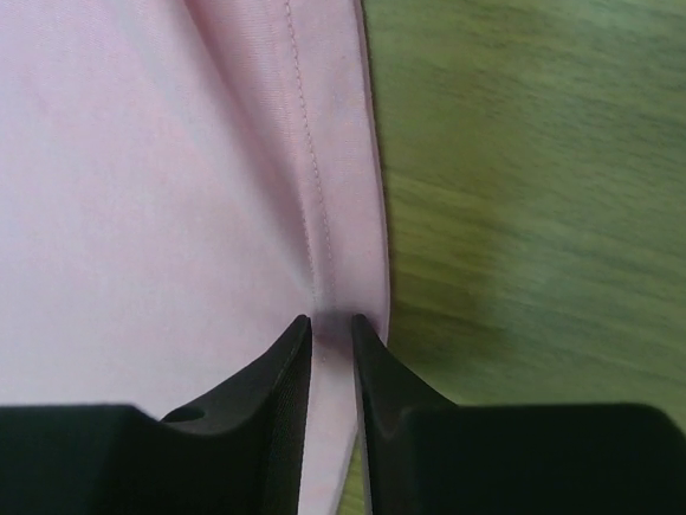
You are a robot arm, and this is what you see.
Input: Where along the depth axis is the surface at 148,297, counting from the camera? Answer in cm. Digits only.
Output: 17.3
Input: Compute the depth of the surface at 406,117 in camera coordinates. Answer in cm. Digits only.
Output: 12.3
Input: The surface at 490,82: more than 20 cm from the lens or not? Answer yes or no.
Output: no
Input: Could you estimate how far the surface at 141,96 is from the camera? Answer in cm. Digits only.
Output: 14.1
